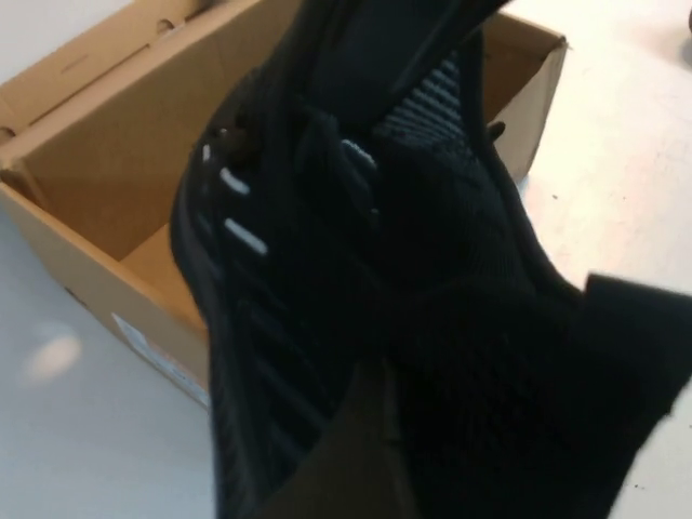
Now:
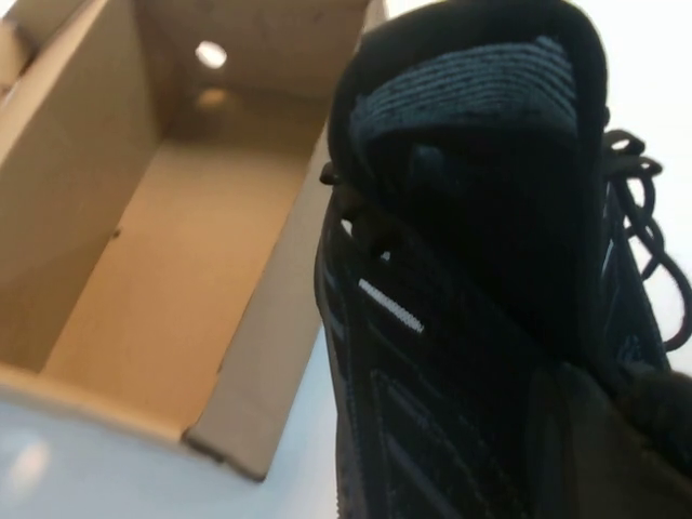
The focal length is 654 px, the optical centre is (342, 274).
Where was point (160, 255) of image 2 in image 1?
hidden
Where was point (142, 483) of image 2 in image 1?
[153, 418]
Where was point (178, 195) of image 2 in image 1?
hidden
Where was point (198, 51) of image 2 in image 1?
hidden
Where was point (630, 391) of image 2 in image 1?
on the gripper
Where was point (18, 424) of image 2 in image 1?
[59, 317]
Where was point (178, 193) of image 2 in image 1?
hidden
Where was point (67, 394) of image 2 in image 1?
[138, 285]
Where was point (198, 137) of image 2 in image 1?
hidden
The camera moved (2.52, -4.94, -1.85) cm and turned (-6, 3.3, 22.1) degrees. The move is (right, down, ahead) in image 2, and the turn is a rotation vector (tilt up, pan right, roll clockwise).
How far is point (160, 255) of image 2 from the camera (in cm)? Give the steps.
In image 1: hidden, so can't triangulate
Depth by eye ≈ 53.6 cm
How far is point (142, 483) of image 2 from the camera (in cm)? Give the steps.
In image 1: (153, 418)
Lens distortion: small
Corrected for the turn = (153, 418) rotated by (6, -3.3, -22.1) degrees = (172, 418)
Shift in y = 418 - 483 = -65 px
Pixels from centre = 418 - 274 = 144 px
Depth = (focal length × move down - pixels from centre × move ahead) / shift = (654 × (-4.94) - 144 × (-1.85)) / (-65) = (-3230.76 - (-266.4)) / (-65) = -2964.36 / (-65) = 45.6 cm
